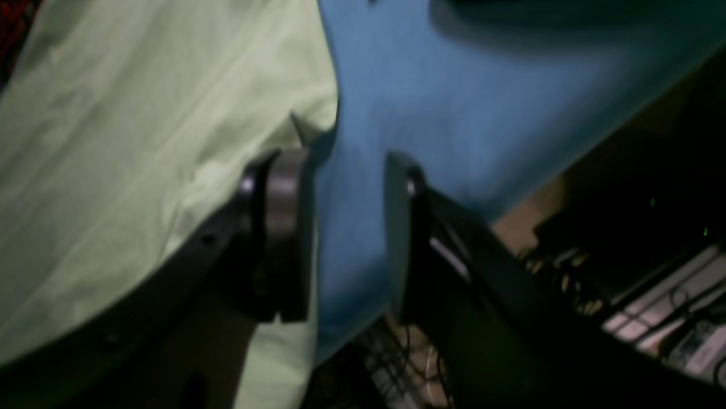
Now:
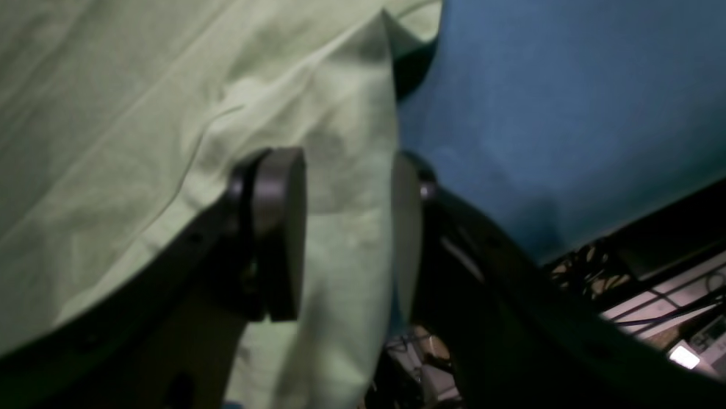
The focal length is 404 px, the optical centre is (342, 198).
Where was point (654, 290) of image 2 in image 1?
[625, 312]
